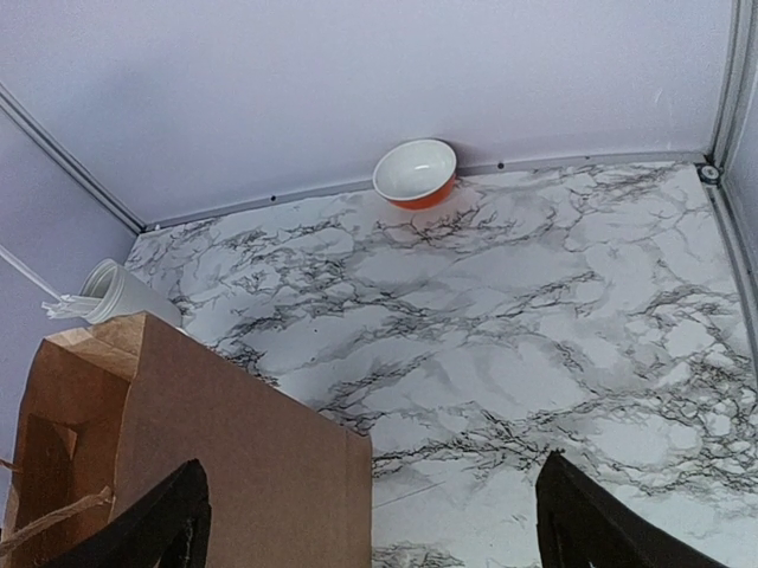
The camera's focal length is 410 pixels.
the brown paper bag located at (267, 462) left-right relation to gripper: left
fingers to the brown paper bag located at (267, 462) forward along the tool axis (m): 0.10
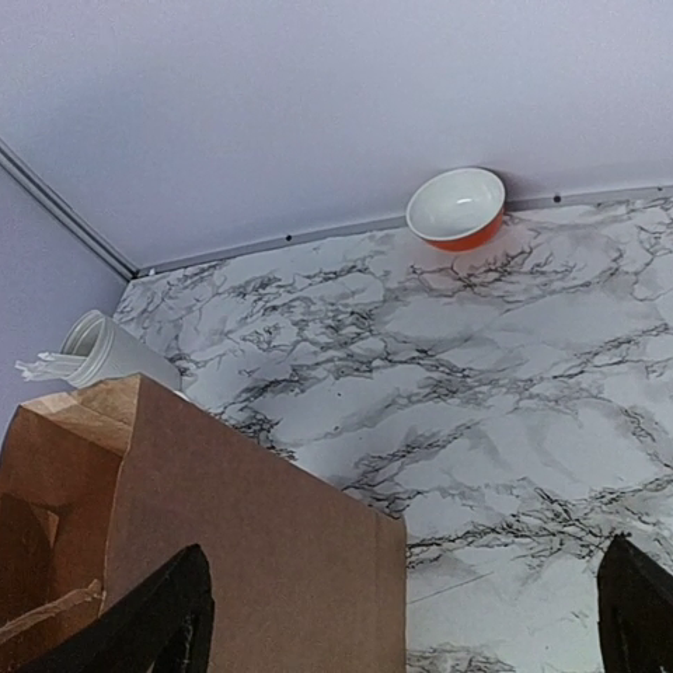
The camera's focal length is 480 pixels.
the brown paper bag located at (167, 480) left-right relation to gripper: left
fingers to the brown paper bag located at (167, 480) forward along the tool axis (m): 0.07
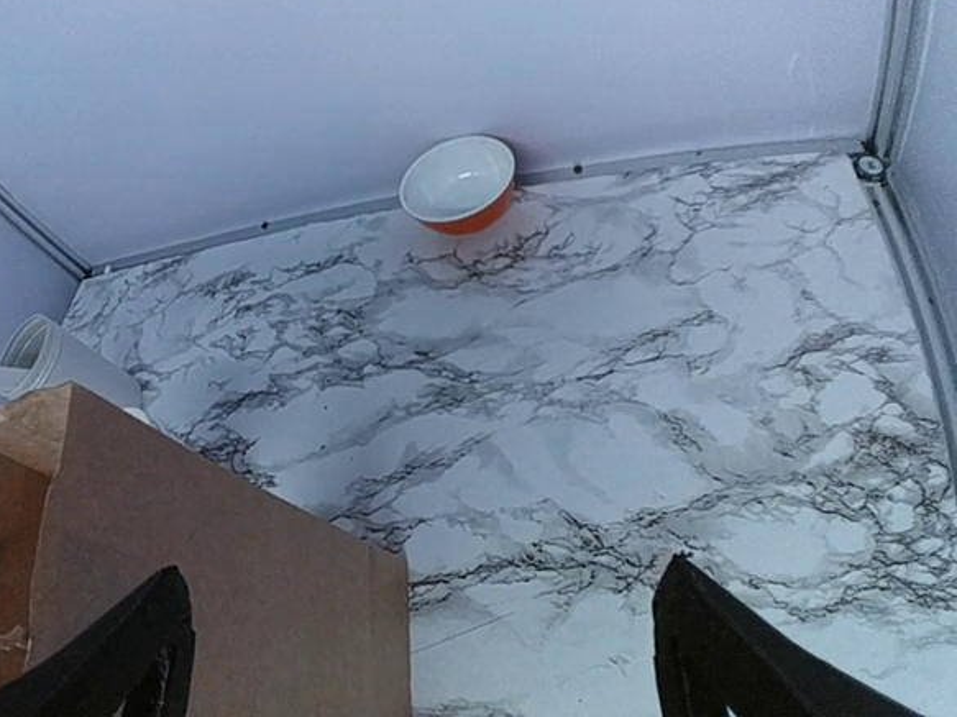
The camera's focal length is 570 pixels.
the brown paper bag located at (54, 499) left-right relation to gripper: left
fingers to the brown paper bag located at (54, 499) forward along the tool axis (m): 0.04
